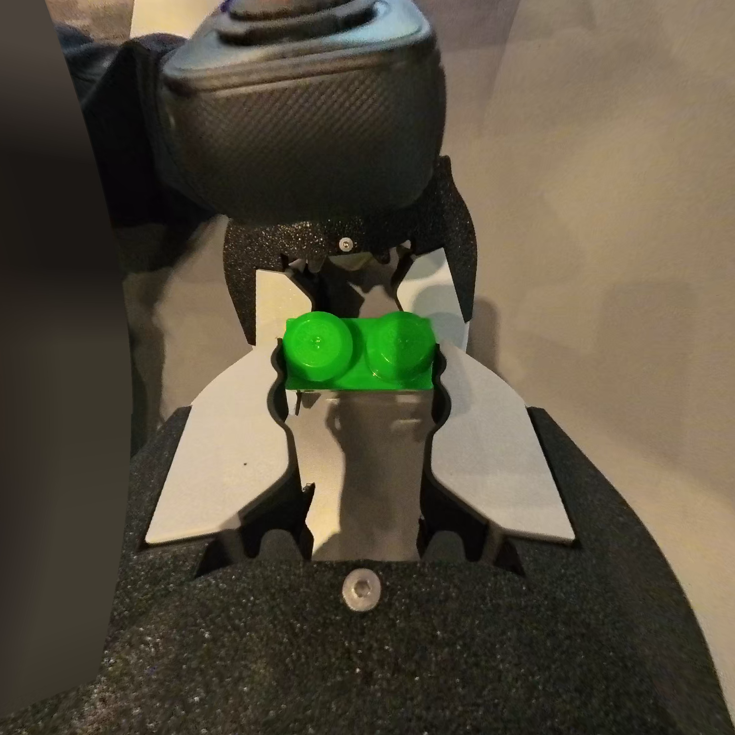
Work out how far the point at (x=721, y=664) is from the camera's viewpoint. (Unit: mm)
Around 176 mm.
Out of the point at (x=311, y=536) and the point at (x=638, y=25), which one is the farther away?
The point at (x=638, y=25) sits farther back.
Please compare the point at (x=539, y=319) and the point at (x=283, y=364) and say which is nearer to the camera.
Looks like the point at (x=283, y=364).
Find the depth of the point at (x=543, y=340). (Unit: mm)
220 mm, roughly.
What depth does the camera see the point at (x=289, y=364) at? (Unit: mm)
Roughly 121 mm.
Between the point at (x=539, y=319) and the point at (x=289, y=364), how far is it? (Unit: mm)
roughly 183 mm
